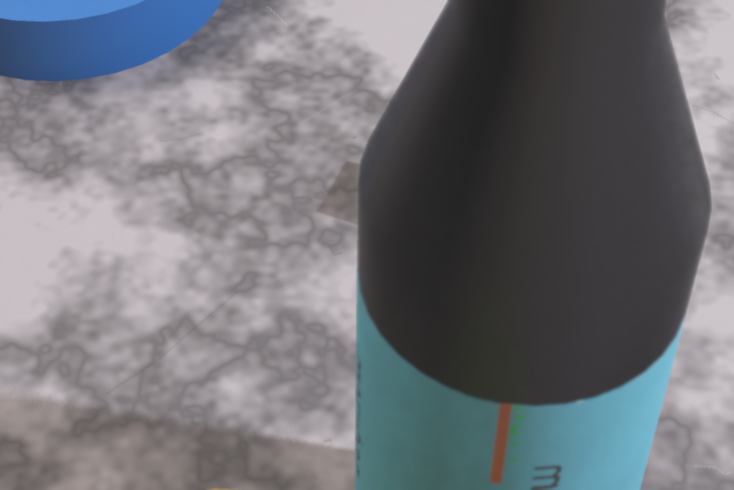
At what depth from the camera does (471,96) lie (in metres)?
0.238

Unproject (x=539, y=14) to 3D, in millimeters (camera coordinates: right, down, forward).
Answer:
(24, -32, 223)

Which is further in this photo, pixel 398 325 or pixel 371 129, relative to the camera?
pixel 371 129

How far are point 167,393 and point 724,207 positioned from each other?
6.57 inches

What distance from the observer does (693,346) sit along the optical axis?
42.2 cm

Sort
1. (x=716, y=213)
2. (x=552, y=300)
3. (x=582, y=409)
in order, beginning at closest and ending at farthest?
1. (x=552, y=300)
2. (x=582, y=409)
3. (x=716, y=213)

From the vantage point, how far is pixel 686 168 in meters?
0.253

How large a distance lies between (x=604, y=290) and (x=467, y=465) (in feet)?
0.170

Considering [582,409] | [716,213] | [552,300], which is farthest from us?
[716,213]

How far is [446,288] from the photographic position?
9.99 inches

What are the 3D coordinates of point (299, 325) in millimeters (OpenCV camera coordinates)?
(-18, 22, 425)

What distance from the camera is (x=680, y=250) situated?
10.10 inches

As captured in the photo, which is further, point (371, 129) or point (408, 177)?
point (371, 129)

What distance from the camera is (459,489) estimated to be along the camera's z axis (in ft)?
0.961

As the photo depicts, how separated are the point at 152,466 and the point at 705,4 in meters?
0.238

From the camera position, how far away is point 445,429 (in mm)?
281

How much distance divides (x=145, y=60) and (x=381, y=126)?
23.7 centimetres

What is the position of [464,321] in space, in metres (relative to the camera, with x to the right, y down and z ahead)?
(0.016, 0.012, 0.256)

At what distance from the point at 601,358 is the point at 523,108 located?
0.050 m

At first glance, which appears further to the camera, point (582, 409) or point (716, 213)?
point (716, 213)

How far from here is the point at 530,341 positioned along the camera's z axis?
0.256 meters

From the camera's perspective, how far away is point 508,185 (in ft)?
0.790

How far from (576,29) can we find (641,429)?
0.316 feet
